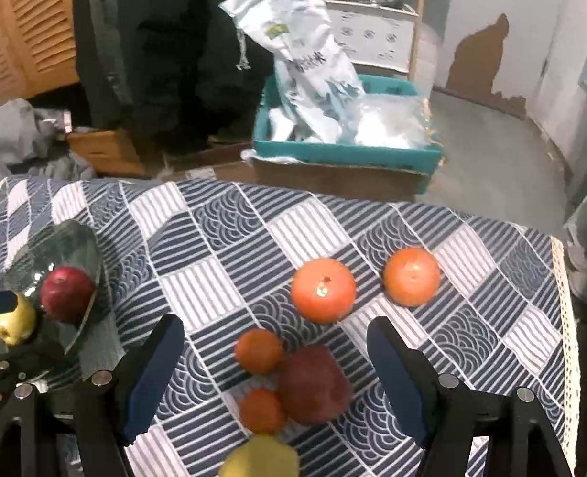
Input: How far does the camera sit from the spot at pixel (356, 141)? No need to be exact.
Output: 51 cm
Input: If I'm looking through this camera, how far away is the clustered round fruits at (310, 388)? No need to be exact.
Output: 21 cm
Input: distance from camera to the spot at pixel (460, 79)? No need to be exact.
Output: 125 cm
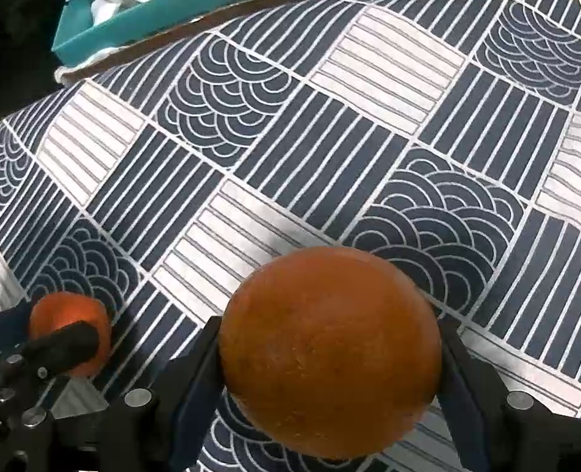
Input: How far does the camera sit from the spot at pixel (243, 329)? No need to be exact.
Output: 9 cm
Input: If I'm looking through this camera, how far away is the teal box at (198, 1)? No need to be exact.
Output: 34 cm
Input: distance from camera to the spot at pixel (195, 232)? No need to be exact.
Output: 20 cm
